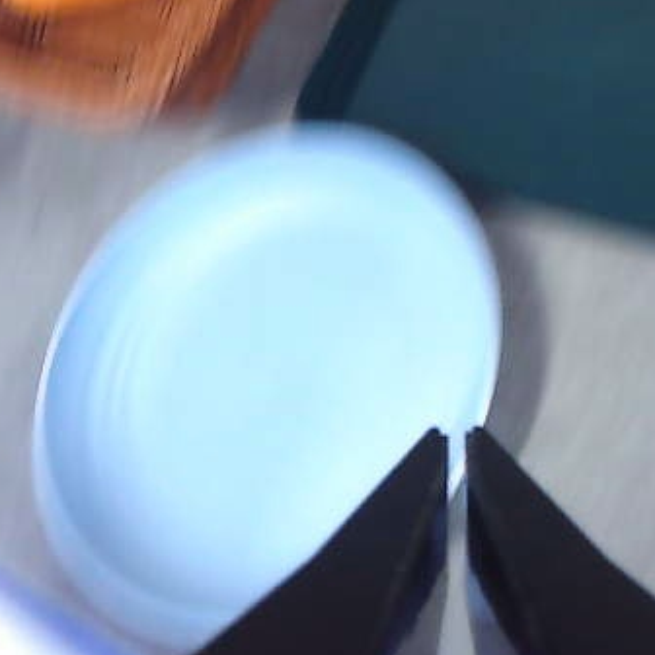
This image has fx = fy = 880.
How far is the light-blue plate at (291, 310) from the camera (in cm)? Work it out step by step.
True size ≈ 21.4 cm
Opposite edges: (37, 499), (480, 230)
Apparent size = √((480 - 37)² + (499 - 230)²) = 518 px
Distance = focal length · true size / apparent size = 880 · 21.4 / 518 = 36.4 cm
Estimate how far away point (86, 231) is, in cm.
43.4
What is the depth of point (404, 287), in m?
0.358
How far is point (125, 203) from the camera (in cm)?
43.3
